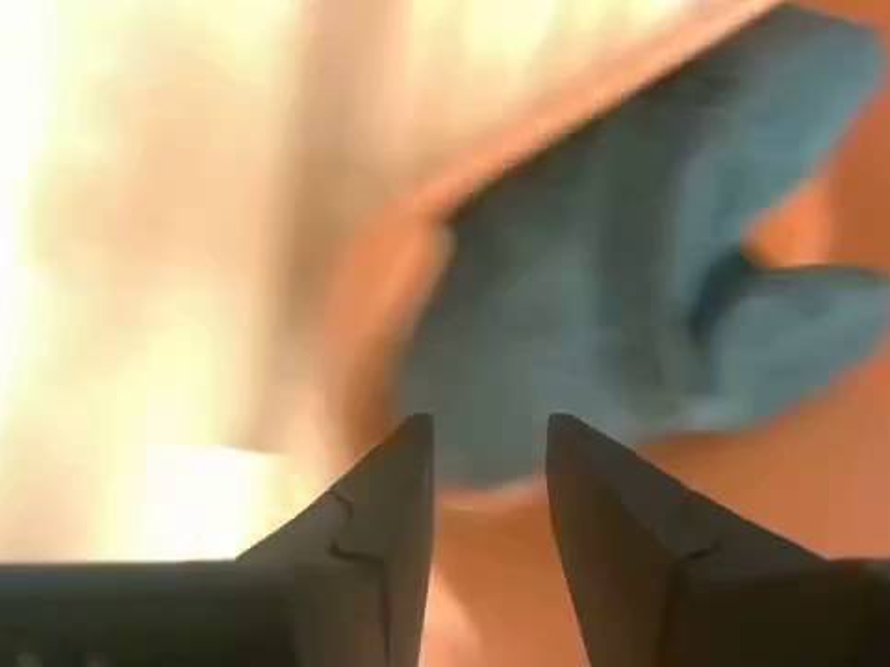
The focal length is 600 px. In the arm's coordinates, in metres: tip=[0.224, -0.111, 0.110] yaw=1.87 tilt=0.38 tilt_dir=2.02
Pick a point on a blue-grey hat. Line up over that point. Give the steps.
Blue-grey hat: at (648, 314)
Going straight down, the gripper lands at: (341, 290)
Offset right in the picture ≈ 0.094 m
Offset up in the picture ≈ -0.004 m
Picture right, in the arm's axes = (cos(yaw), sin(yaw)) = (cos(1.87), sin(1.87)) = (-0.295, 0.956)
Picture up, in the arm's axes = (-sin(yaw), cos(yaw)) = (-0.956, -0.295)
Move = offset right × picture right + offset up × picture up = 0.094 × (-0.295, 0.956) + (-0.004) × (-0.956, -0.295) = (-0.024, 0.091) m
Goal = tip + move = (0.224, -0.111) + (-0.024, 0.091) = (0.200, -0.020) m
Distance to move = √((-0.024)² + 0.091²) = 0.094 m
Already lined up (within 0.02 m)? 0.094 ≥ 0.02, so no
